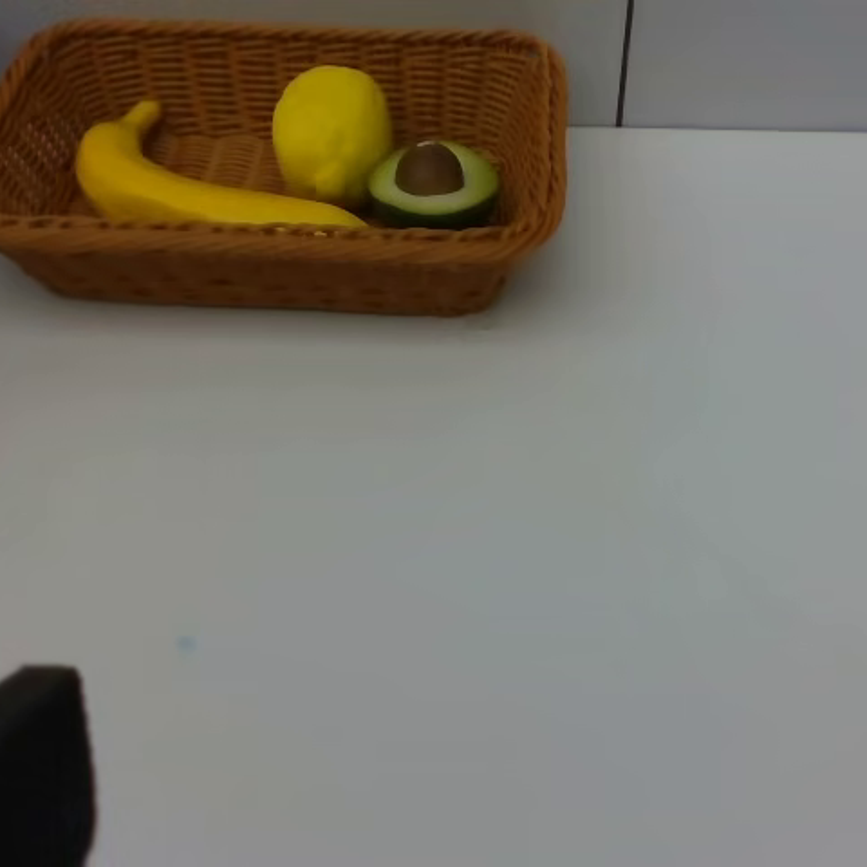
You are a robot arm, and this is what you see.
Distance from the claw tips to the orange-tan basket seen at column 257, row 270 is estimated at 424 mm.
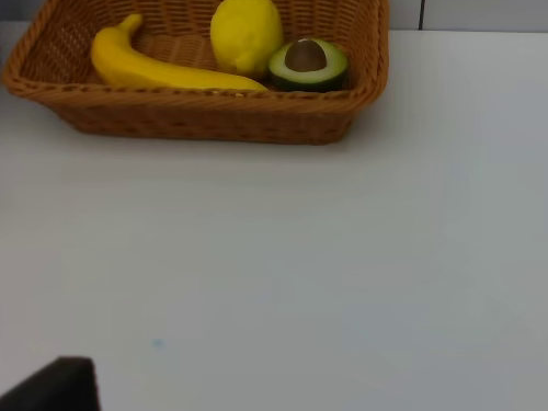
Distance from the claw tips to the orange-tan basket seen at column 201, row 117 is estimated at 425 mm.
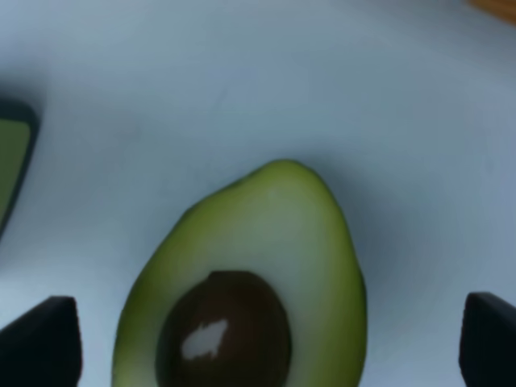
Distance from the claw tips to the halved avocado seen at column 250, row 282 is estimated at 12 mm.
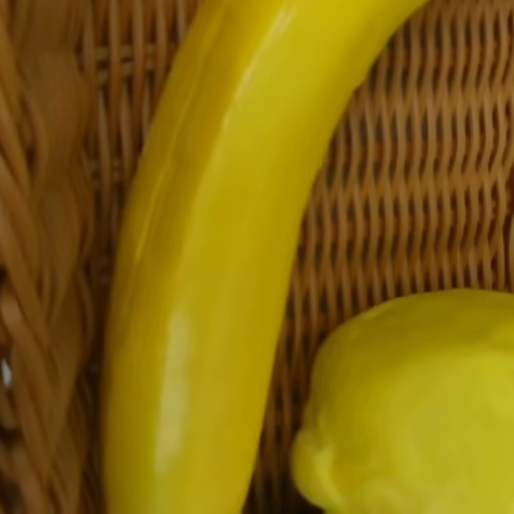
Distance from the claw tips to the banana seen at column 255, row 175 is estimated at 53 mm.
